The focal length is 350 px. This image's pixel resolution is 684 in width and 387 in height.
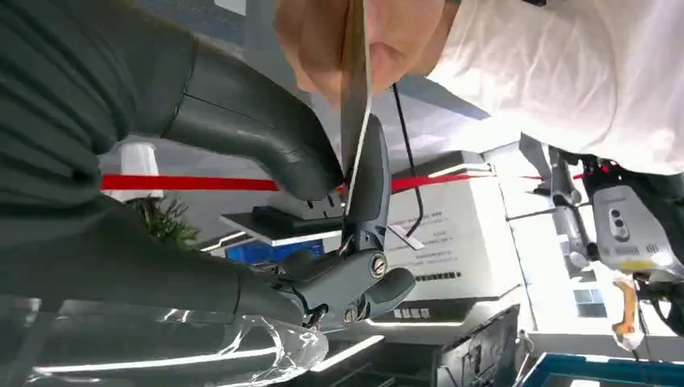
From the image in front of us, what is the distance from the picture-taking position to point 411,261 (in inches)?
256.31

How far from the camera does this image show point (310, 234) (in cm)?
113.8

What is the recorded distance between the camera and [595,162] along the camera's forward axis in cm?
171.1

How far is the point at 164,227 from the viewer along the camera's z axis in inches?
104.23

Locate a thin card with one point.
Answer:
[355, 97]

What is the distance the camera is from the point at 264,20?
1.31 m
